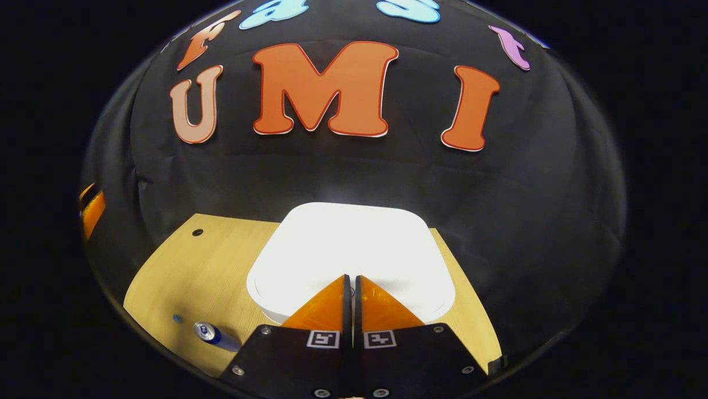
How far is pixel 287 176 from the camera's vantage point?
507 mm

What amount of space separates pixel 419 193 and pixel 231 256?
23.45 inches

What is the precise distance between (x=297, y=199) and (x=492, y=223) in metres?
0.698

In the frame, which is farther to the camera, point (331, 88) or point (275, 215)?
point (275, 215)

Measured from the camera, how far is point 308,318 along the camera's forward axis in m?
0.082

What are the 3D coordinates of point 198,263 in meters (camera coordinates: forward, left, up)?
(0.363, 0.454, -0.209)

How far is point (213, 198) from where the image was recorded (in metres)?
0.546

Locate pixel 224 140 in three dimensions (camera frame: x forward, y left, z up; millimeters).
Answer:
(425, 384, 201)

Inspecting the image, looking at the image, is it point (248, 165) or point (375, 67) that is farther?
point (248, 165)

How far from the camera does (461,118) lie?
388 mm

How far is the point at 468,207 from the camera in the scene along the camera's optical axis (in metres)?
0.537

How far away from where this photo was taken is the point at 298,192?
53.7cm

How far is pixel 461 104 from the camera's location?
1.200 ft

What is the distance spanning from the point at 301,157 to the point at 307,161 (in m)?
0.019

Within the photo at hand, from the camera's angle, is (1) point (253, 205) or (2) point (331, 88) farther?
(1) point (253, 205)

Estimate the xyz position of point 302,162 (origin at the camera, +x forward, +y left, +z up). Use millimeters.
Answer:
(482, 139, 116)

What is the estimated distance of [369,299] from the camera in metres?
0.109

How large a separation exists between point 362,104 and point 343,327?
18.08 inches

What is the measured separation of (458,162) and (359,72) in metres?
0.380

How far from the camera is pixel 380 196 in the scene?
533mm

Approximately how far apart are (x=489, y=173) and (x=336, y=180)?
48.3cm
